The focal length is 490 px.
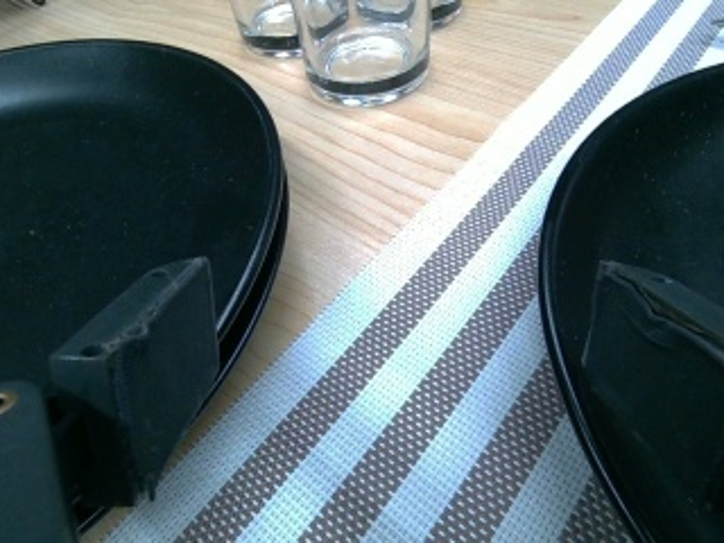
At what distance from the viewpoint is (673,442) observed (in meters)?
0.07

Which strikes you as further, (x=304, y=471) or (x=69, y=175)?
(x=69, y=175)

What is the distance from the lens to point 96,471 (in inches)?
2.61

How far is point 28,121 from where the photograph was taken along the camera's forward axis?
0.20 m

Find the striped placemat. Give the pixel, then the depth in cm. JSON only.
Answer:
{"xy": [415, 340], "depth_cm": 14.1}

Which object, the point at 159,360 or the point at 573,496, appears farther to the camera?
the point at 573,496

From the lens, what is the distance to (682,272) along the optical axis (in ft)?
0.44

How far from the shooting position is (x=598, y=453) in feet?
0.29

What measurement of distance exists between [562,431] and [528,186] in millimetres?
89

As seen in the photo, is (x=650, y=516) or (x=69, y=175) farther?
(x=69, y=175)

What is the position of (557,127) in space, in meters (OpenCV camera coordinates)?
(0.077, -0.057, 0.193)

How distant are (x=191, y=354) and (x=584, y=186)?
112mm

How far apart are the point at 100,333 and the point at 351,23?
16.2cm

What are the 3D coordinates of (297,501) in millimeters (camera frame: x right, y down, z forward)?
(-15, 55, 117)

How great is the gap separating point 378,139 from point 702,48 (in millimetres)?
152

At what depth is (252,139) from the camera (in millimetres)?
153

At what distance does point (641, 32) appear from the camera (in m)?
0.23

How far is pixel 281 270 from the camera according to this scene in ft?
0.54
